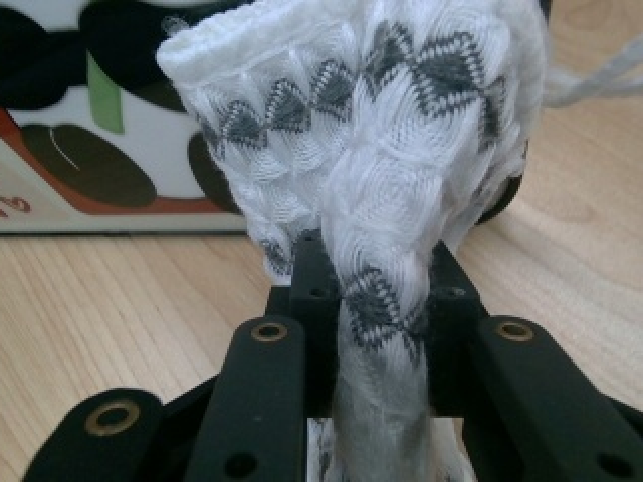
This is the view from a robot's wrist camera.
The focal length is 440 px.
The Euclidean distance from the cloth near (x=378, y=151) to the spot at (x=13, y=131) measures twelve centimetres.
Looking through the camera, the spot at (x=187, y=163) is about fourteen centimetres away.
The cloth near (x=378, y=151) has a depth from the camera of seven centimetres.
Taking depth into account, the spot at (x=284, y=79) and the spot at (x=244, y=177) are two centimetres apart.
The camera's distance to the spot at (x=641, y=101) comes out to fourteen centimetres.
